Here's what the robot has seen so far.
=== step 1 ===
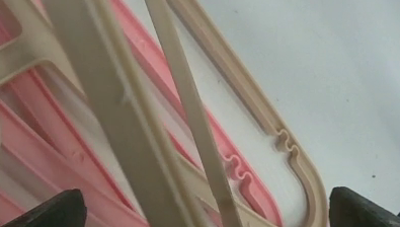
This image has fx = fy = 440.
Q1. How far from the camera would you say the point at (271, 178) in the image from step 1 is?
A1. 304 mm

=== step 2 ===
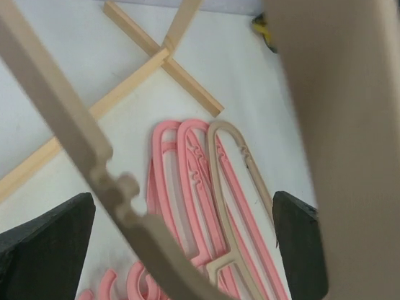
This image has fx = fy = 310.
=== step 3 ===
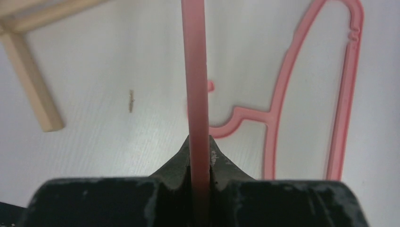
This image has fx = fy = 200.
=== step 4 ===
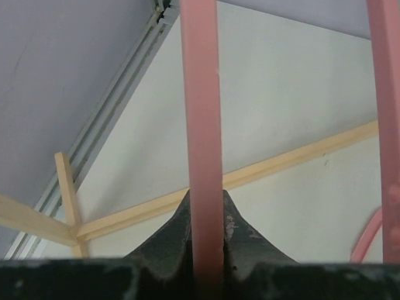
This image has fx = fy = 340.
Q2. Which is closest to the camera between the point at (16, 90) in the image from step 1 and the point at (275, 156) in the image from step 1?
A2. the point at (16, 90) in the image from step 1

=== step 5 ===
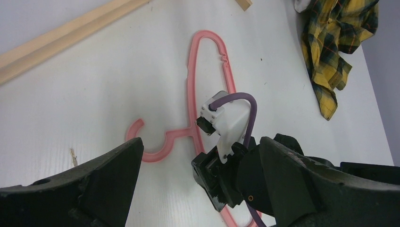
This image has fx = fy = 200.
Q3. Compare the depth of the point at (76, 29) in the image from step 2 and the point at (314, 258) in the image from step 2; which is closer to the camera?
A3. the point at (314, 258) in the image from step 2

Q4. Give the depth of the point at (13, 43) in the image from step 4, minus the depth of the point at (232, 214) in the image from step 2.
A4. -79 mm

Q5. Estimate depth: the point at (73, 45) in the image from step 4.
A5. 514 mm

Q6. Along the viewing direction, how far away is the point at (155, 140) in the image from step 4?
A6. 532 mm

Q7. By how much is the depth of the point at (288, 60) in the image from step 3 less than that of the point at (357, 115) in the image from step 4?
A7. 231 mm

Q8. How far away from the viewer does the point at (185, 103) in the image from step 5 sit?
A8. 382 mm

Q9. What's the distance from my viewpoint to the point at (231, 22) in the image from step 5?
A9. 479 mm

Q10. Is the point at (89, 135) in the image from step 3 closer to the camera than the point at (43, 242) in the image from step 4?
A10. yes

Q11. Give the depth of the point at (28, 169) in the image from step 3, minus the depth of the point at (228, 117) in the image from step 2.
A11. -312 mm

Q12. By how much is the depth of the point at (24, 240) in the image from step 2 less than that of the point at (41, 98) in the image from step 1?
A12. 147 mm

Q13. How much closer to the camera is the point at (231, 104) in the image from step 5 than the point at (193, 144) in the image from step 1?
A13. 45 mm

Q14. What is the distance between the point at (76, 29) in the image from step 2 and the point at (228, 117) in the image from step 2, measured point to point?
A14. 294 mm

